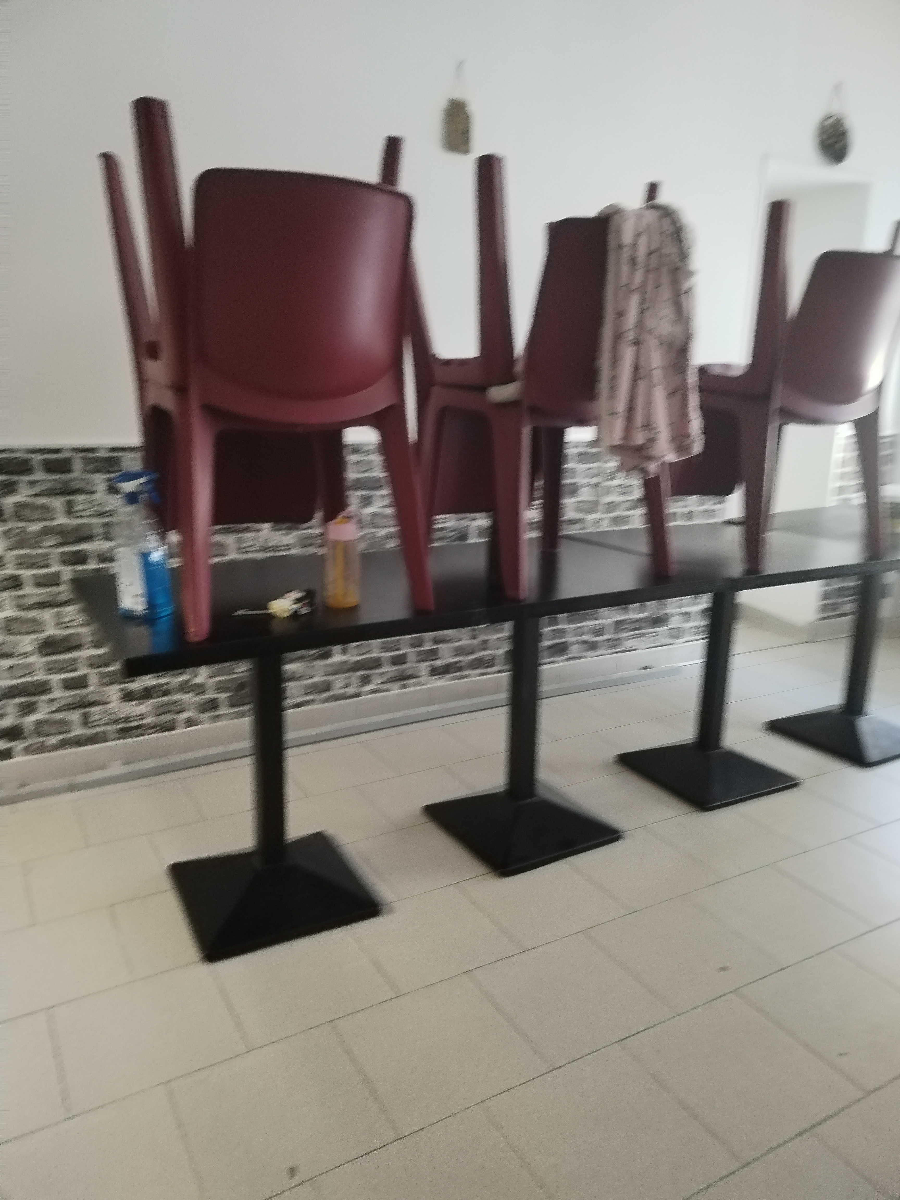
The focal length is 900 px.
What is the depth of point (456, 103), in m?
2.85
